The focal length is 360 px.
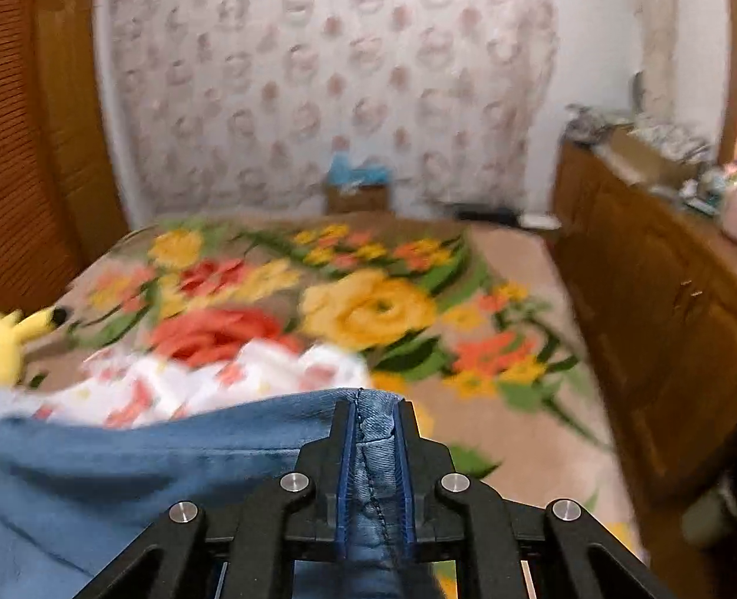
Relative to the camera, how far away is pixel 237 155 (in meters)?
1.719

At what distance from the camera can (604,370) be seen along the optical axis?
1.280 meters

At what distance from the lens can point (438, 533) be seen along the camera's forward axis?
64 millimetres

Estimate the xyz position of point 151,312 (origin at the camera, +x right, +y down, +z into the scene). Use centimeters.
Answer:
(-54.9, 2.5, 83.0)

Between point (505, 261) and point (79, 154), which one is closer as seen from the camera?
point (505, 261)

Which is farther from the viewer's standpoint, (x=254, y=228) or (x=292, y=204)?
(x=292, y=204)

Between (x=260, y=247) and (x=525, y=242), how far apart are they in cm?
84.2

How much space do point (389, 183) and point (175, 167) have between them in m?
1.161

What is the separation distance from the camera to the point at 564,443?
21.51 inches

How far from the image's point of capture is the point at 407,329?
0.796m

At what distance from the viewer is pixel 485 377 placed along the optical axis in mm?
682

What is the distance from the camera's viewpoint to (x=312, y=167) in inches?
69.14

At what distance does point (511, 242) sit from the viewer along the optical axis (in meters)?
1.140

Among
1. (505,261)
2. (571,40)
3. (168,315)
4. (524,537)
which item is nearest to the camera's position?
(524,537)

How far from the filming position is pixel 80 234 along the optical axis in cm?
101.8

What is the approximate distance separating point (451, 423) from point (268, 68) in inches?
65.87

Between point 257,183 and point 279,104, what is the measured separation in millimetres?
430

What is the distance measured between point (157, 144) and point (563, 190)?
2121 millimetres

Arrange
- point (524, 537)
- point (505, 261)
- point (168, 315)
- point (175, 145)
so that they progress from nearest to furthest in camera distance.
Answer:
point (524, 537) → point (168, 315) → point (505, 261) → point (175, 145)

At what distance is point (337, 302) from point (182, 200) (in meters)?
1.504

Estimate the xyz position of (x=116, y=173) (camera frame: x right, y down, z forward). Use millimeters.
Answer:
(-1465, -759, 1728)

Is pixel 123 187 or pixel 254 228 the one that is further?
pixel 123 187

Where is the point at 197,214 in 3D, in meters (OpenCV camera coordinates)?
(-0.961, -0.490, 1.918)
